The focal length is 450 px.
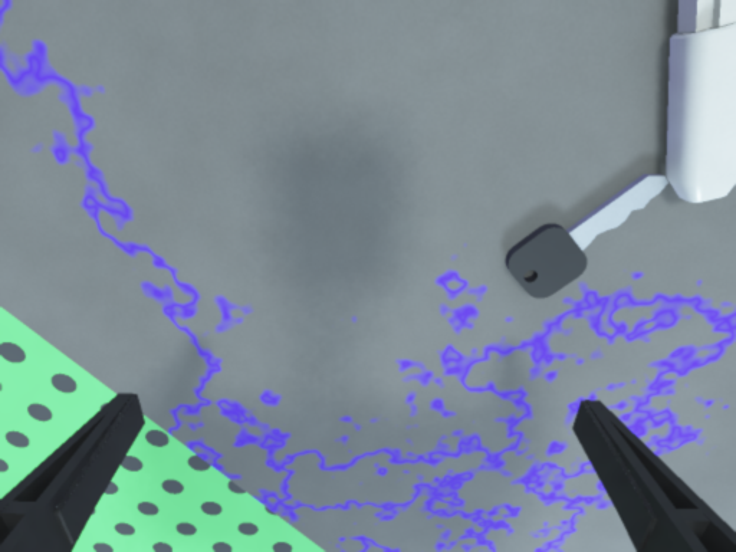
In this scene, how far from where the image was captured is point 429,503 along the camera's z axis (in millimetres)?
181

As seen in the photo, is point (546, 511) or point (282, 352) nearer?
point (282, 352)

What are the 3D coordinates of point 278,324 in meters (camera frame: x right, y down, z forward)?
(-0.029, 0.015, 0.143)

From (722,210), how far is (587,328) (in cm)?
4.9

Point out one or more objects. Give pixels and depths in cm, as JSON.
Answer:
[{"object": "key", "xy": [565, 247], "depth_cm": 12.6}, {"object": "plug", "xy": [702, 101], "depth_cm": 10.1}]

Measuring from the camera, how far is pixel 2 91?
11.3cm

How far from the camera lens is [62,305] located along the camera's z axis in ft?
0.462

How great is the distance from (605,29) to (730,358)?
11.4 cm

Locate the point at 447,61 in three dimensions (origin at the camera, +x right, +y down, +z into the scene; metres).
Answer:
(0.019, -0.052, 0.108)

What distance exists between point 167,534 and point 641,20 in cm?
24.4

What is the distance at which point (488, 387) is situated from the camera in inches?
6.05

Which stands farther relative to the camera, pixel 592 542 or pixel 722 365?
pixel 592 542

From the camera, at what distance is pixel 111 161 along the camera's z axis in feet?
0.395

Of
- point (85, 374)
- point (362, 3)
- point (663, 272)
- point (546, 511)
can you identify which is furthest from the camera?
point (546, 511)

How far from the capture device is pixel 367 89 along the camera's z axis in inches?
4.39

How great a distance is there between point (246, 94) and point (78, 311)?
8.9 cm

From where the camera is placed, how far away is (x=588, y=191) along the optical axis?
0.402 feet

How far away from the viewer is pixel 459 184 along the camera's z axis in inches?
4.81
